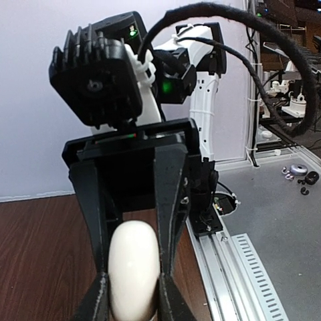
What's the distance from the claw tips to the case at [133, 268], in mm? No need to be exact.
Answer:
About 15mm
